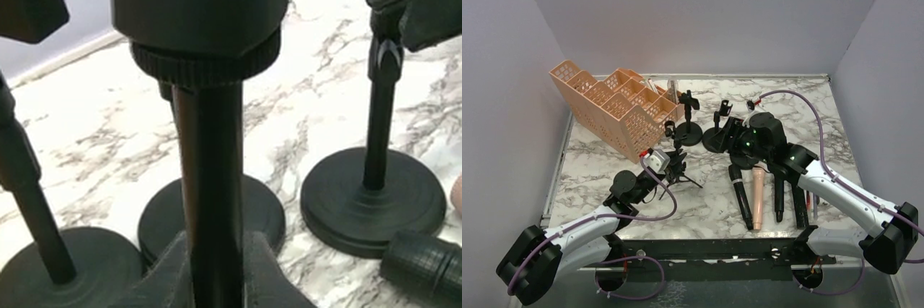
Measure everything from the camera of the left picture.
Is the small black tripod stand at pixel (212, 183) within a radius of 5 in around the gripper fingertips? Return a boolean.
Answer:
true
